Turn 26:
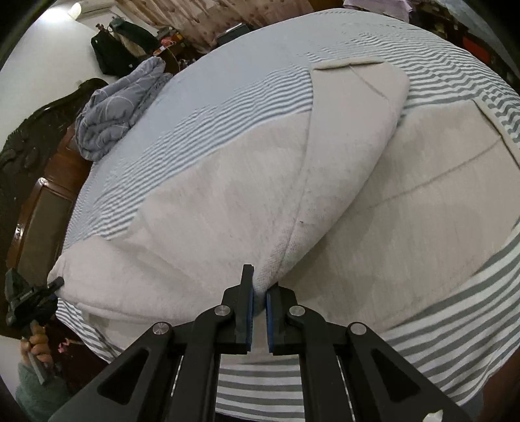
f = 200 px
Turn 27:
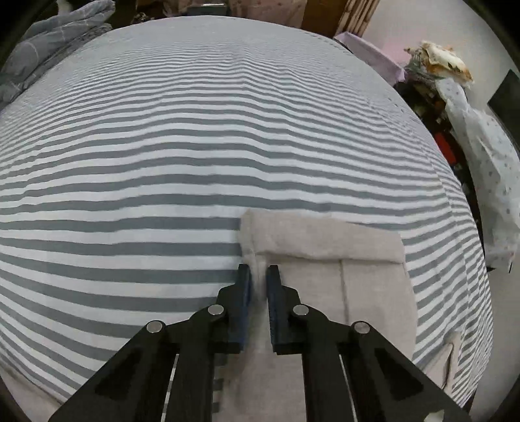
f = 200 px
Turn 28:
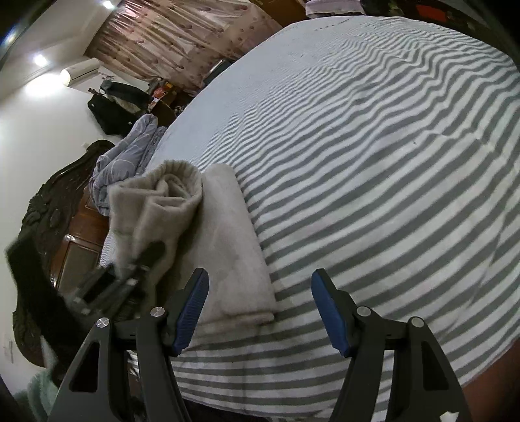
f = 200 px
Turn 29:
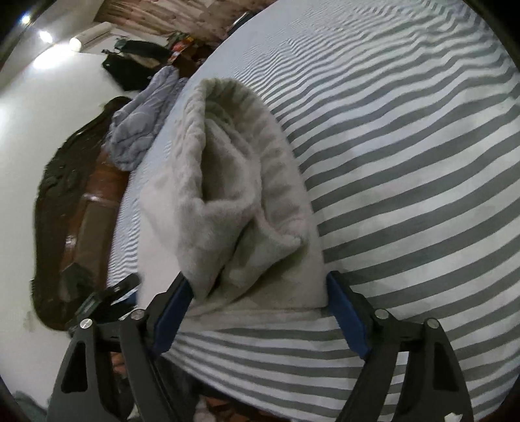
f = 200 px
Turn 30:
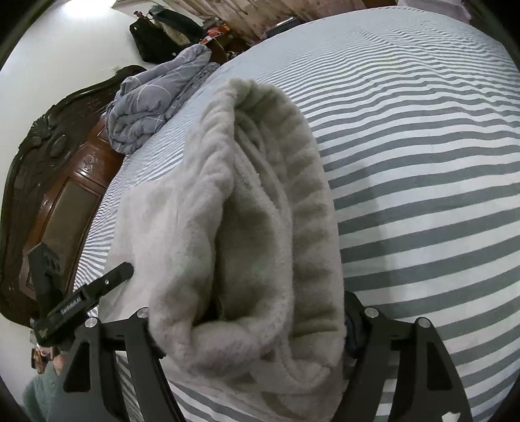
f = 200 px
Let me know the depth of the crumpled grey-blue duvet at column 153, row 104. The crumpled grey-blue duvet at column 153, row 104 sits about 0.716 meters away.
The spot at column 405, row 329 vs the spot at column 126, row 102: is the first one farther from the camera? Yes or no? no
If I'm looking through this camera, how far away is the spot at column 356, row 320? Maybe 0.073 meters.
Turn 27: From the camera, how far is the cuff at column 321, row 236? The depth is 0.146 meters.
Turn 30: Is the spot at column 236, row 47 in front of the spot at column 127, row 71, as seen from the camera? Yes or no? no
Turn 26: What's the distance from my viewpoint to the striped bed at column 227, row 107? Estimated at 0.373 meters.
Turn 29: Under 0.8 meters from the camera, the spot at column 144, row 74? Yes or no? no
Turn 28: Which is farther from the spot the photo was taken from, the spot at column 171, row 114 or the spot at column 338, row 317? Looks like the spot at column 171, row 114.
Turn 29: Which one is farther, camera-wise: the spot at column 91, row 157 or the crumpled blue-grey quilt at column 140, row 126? The spot at column 91, row 157 is the more distant one.
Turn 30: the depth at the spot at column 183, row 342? That's 0.056 meters.
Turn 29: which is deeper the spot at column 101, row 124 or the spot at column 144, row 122 the spot at column 101, row 124
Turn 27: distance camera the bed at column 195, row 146 Roughly 0.163 meters.
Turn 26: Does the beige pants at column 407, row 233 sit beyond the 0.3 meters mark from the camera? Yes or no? no
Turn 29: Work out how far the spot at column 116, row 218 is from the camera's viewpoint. The depth is 1.195 meters.
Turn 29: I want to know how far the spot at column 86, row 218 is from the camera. Close to 1.050 meters.
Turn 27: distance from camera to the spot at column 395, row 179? Around 0.211 meters.
